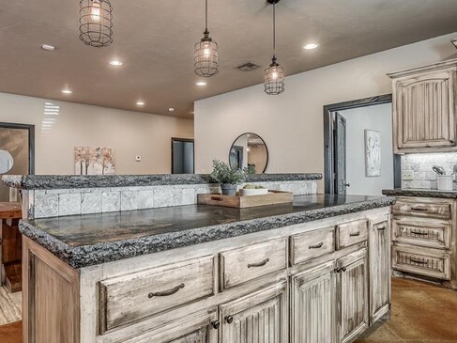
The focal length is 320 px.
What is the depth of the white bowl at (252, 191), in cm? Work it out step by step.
Opposite edges: (239, 192), (268, 190)
Real size ~ 19.0 cm
Size in the image = sqrt((268 - 239)**2 + (192 - 190)**2) = 29 px
Distance = focal length * real size / size in the image = 320 * 19.0 / 29 = 209.7 cm
